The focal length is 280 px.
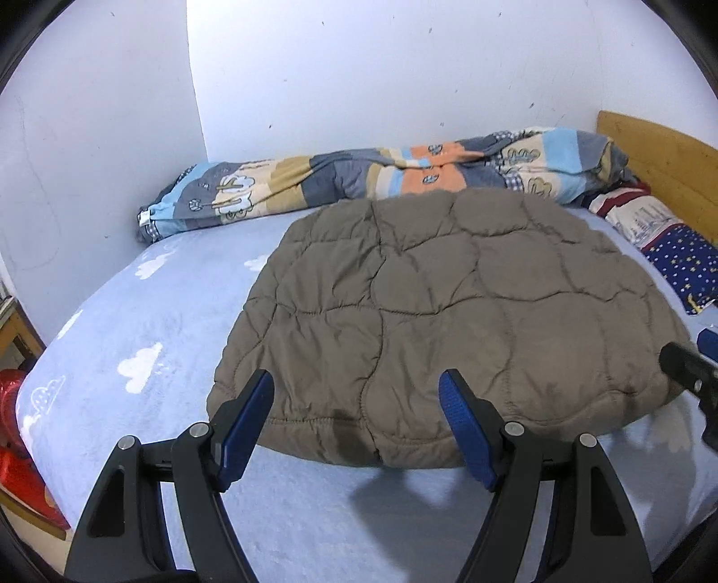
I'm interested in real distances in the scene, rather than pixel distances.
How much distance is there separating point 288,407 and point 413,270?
15.1cm

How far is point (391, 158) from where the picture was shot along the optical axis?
705mm

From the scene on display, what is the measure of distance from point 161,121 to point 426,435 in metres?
1.277

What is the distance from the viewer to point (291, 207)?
2.337 ft

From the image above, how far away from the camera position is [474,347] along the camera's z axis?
0.575ft

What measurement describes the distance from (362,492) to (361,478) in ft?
0.042

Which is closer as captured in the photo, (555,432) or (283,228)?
(555,432)

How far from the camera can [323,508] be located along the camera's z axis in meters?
0.167

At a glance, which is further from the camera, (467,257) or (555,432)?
(467,257)

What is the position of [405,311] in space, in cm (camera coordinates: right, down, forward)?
(3.7, 1.0, 21.0)

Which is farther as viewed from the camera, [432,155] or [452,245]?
[432,155]

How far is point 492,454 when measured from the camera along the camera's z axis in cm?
6.2

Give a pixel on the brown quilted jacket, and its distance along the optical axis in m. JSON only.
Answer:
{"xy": [449, 314], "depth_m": 0.198}

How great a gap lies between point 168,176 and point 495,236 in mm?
1149

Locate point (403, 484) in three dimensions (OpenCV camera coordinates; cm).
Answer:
(3.6, 14.5, 17.9)

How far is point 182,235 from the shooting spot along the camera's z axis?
0.734m

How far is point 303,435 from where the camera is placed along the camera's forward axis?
16.6 centimetres

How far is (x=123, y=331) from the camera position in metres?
0.370
